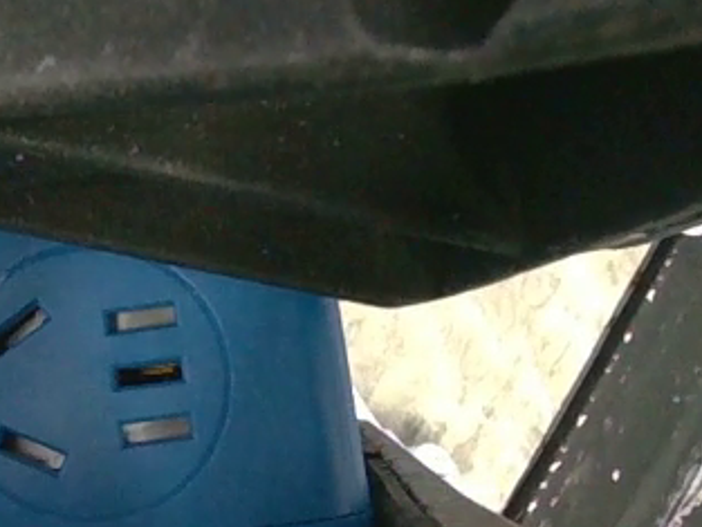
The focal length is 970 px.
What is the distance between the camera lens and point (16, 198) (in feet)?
0.285

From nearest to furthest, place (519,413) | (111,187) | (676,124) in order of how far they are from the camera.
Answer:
(676,124) < (111,187) < (519,413)

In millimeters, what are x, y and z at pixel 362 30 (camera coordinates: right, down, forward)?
(0, -11, 48)

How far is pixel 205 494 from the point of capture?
10.4 centimetres

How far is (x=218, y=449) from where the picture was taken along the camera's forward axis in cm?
10.5

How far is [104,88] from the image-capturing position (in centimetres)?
5.7

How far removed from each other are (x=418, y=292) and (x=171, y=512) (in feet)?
0.116

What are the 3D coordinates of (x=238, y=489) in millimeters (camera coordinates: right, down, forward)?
(-12, 25, 105)

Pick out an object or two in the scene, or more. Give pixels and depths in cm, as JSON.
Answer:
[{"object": "socket block", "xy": [104, 427], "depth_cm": 10.2}]

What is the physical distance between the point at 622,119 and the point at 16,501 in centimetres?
7.0

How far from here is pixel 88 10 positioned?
0.185 ft

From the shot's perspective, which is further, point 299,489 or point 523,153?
point 299,489

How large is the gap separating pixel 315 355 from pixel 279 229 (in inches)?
0.80

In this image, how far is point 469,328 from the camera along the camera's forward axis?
0.413 m

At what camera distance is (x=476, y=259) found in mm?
95

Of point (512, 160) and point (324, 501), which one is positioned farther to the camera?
point (324, 501)

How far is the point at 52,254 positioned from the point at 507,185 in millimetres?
50

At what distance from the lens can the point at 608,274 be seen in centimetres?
43.7
